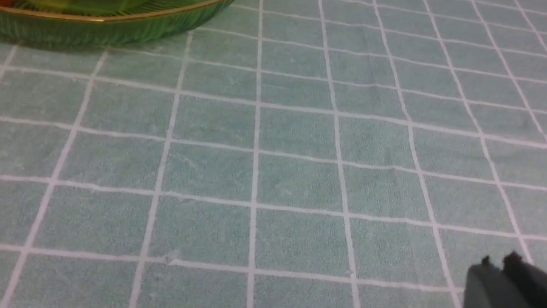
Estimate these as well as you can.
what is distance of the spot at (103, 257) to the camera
23.9 cm
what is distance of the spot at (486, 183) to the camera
31.8 cm
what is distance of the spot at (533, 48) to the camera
44.7 cm
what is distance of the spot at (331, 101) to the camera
34.9 cm
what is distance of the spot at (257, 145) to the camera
30.7 cm
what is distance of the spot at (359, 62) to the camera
38.9 cm
